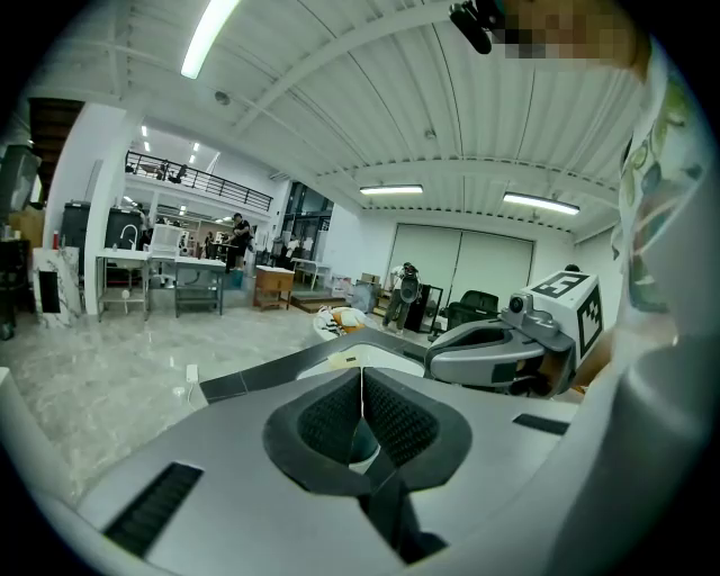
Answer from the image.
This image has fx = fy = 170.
Operator: how far is it the spot at pixel (446, 214) to the spot at pixel (226, 192)
Use centimetres. Return JSON.
Robot: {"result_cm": 719}
Operator: how far is it the spot at pixel (315, 276) to the spot at pixel (424, 208)
Use centimetres. Return JSON.
Robot: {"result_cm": 354}
Operator: how far is it the spot at pixel (492, 258) to the spot at pixel (404, 223)
Use centimetres. Return JSON.
Robot: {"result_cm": 254}
